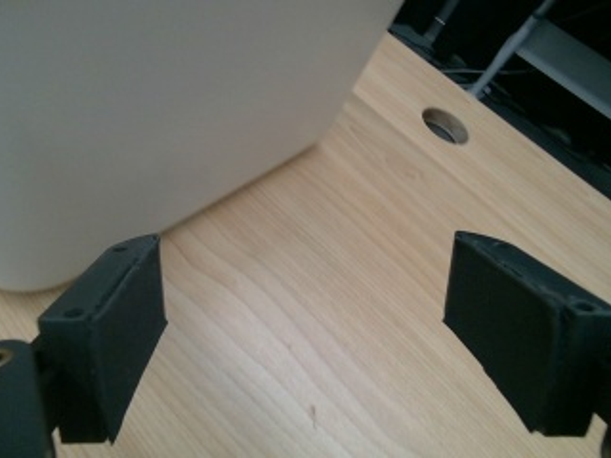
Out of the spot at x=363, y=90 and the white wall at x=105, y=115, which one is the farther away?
the spot at x=363, y=90
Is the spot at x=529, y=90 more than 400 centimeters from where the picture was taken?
no
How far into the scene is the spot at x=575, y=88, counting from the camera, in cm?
172.2 centimeters
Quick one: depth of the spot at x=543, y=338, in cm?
7.0 centimeters
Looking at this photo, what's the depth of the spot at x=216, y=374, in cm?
19.2 centimeters
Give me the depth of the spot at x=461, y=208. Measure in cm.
33.3 centimeters
